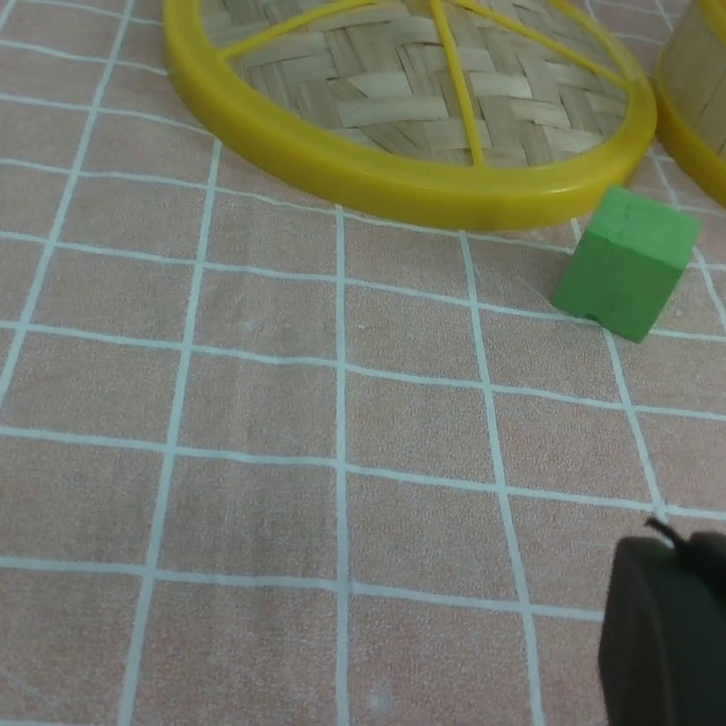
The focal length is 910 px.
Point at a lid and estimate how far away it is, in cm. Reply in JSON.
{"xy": [413, 171], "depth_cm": 34.0}
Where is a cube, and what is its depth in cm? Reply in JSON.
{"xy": [625, 265], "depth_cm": 30.6}
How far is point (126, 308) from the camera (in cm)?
28.3
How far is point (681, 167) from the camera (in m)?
0.413
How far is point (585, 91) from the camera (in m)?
0.397
